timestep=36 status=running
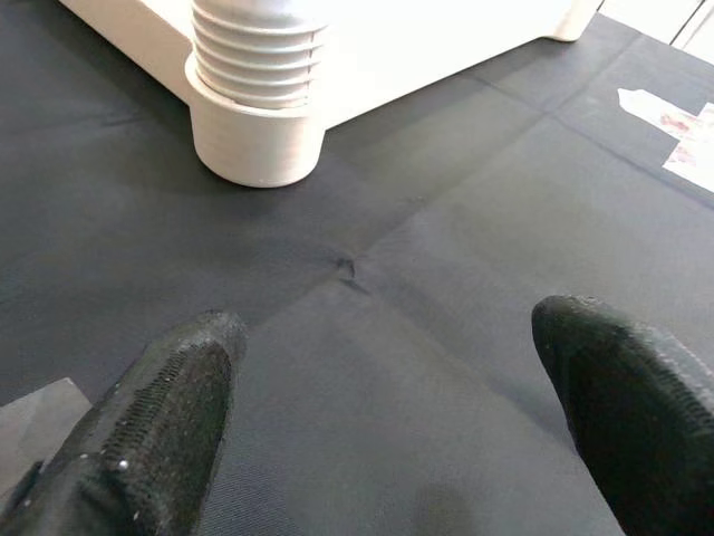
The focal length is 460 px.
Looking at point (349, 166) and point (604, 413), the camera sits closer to point (604, 413).
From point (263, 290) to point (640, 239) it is 21.9 cm.
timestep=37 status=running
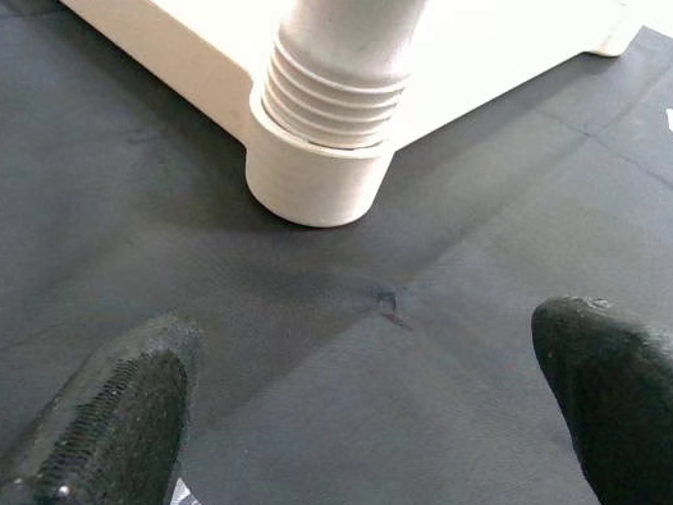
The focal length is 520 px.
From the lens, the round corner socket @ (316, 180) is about 19.5 cm away.
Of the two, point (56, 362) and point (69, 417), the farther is point (56, 362).
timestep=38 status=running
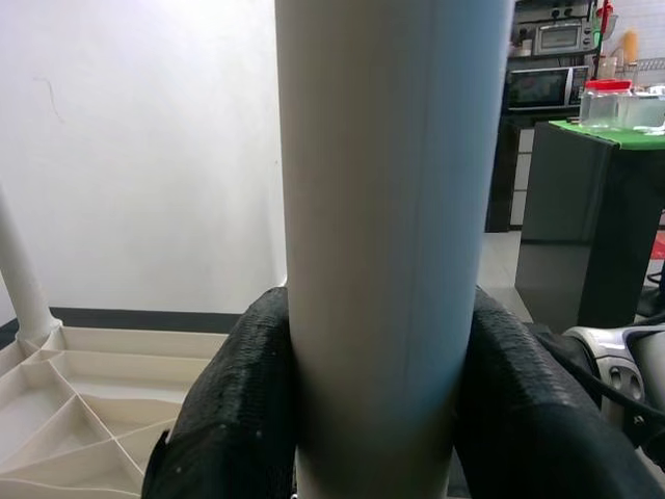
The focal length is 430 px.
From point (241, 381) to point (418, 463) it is 3.4 cm.
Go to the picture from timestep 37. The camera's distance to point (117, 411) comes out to 6.7 cm.
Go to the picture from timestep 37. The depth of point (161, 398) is 7.6 cm.
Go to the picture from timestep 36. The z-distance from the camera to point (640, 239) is 26.3 cm.
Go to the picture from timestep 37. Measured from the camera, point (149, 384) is 7.4 cm away.
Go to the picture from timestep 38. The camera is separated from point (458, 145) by 5.5 cm.
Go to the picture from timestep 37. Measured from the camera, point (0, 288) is 16.4 cm away.
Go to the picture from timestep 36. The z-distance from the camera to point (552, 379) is 9.5 cm.
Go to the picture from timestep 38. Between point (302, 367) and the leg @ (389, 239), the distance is 2.7 cm.
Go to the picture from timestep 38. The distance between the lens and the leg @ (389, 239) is 5.6 cm.
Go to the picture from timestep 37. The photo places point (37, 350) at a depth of 15.3 cm.
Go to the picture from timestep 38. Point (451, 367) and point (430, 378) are 0.4 cm apart.
